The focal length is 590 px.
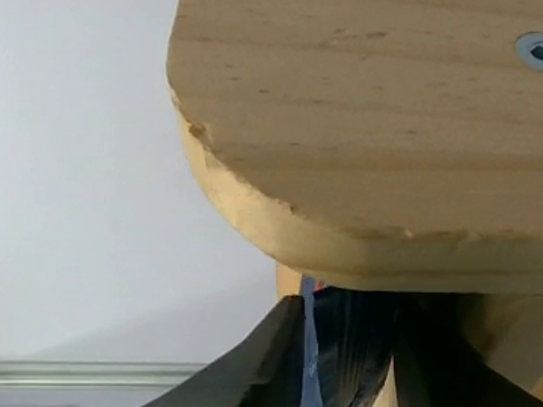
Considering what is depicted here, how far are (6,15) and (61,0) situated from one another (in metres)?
0.047

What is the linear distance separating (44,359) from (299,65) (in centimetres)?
93.2

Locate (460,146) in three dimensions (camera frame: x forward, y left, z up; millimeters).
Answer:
(77, -25, 8)

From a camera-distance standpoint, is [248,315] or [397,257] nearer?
[397,257]

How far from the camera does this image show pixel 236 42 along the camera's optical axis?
9.1 cm

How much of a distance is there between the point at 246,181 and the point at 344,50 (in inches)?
1.13

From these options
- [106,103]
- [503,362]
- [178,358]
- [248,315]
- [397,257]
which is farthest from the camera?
[178,358]

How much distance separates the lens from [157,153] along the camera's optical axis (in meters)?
0.592

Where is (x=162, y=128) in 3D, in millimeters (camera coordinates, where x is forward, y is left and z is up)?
(569, 99, 68)

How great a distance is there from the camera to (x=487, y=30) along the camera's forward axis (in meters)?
0.092

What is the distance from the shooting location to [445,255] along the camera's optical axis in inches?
2.82

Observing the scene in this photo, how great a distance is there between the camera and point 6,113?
1.865ft

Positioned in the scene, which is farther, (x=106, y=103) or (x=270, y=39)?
(x=106, y=103)

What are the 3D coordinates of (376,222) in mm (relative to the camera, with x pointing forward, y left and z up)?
(71, -13, -2)

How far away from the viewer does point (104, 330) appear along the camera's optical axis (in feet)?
2.791

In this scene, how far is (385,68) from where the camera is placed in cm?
8.7

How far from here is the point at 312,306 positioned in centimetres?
13.6

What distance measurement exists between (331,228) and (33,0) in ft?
1.573

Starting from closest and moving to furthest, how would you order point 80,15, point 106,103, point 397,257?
point 397,257 → point 80,15 → point 106,103

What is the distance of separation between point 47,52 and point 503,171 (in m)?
0.504

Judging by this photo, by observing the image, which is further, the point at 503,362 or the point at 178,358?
the point at 178,358

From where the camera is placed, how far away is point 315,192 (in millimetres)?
74

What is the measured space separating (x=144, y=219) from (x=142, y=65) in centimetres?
20.0
